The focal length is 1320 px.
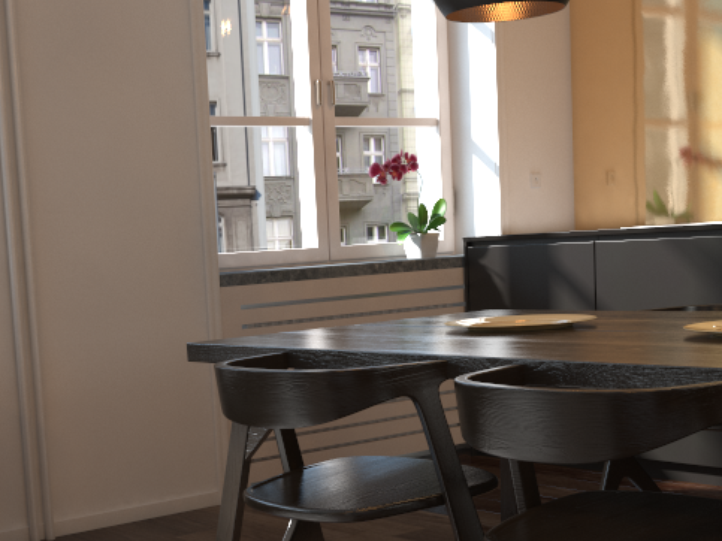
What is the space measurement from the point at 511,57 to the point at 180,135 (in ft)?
5.54

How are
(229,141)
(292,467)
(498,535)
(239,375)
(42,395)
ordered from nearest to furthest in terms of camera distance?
(498,535), (239,375), (292,467), (42,395), (229,141)

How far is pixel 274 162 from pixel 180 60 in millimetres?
54608

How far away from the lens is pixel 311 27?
5.23m

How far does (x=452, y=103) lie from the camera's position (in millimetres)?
5735

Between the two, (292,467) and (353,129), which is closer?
(292,467)

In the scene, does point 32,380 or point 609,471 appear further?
point 32,380

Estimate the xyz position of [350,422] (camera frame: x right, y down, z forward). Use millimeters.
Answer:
(-39, 575, 5014)

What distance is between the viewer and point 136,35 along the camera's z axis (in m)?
4.43

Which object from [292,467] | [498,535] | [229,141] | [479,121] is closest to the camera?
[498,535]

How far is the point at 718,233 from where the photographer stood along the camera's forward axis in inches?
180

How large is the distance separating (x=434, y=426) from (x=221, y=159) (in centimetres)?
5040

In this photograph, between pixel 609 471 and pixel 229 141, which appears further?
pixel 229 141

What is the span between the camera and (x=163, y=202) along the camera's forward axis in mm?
4484

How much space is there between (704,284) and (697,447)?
1.83 ft

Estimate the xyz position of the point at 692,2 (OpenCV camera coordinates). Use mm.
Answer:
(1266, -1021, 5417)

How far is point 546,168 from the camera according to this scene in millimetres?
5765

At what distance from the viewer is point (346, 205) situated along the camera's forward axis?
2367 inches

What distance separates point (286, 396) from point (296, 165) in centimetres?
5703

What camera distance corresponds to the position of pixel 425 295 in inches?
208

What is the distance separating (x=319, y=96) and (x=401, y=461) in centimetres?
251

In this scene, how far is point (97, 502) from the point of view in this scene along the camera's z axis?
169 inches

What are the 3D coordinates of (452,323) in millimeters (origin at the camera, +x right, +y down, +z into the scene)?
(219, 131, 3258)
